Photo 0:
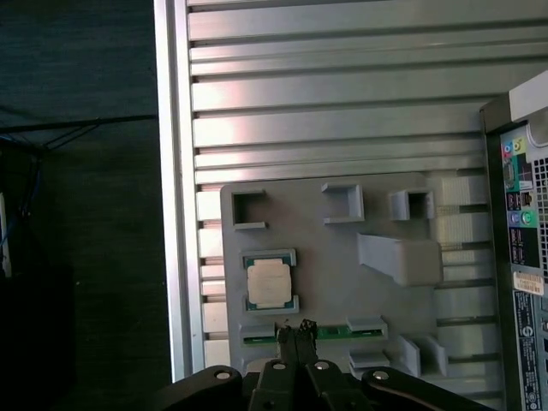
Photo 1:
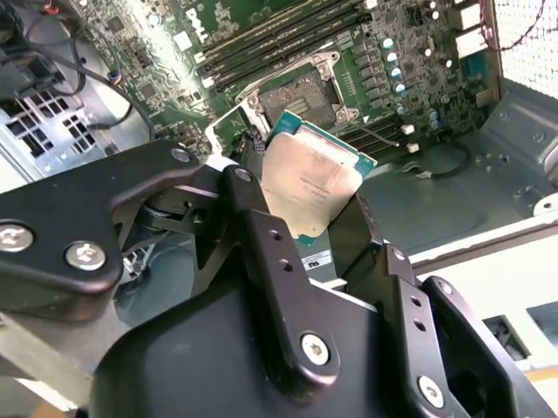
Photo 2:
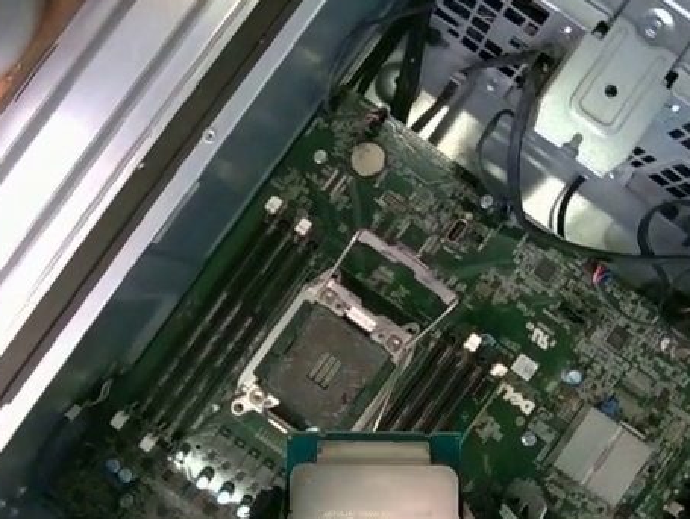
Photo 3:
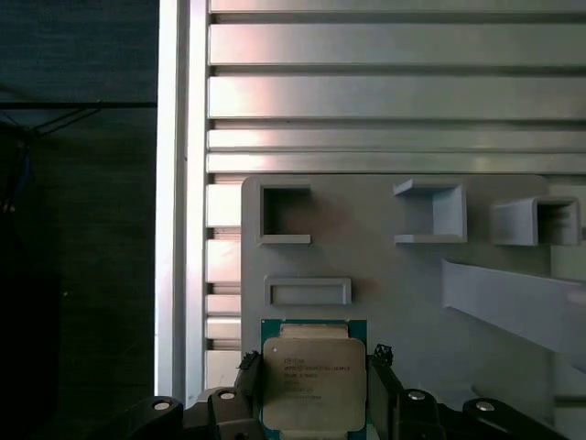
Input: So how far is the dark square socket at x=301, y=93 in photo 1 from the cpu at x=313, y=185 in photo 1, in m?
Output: Approximately 0.195 m.
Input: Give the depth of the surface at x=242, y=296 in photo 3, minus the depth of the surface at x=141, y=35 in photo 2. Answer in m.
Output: -0.127 m.
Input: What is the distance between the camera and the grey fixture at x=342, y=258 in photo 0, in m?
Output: Approximately 0.356 m.
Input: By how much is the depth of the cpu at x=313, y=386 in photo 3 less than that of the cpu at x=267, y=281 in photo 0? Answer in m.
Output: 0.190 m.
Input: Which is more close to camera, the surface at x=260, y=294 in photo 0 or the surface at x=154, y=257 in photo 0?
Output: The surface at x=260, y=294 in photo 0.
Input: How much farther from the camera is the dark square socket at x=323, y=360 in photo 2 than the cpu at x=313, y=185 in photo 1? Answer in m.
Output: 0.198 m.
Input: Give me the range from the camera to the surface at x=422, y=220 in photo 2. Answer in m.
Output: Approximately 0.355 m.
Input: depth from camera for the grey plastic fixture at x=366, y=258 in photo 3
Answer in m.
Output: Approximately 0.253 m.
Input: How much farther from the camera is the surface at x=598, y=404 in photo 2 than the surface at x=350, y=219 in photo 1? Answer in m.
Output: 0.199 m.
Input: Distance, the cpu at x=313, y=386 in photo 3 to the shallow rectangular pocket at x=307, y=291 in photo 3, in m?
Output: Approximately 0.096 m.
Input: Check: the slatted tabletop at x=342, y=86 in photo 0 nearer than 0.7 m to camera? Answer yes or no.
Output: Yes.
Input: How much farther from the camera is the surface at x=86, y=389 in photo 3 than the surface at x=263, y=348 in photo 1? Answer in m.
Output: 1.015 m.
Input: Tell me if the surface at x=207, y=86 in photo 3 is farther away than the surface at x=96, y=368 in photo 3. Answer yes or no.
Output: No.
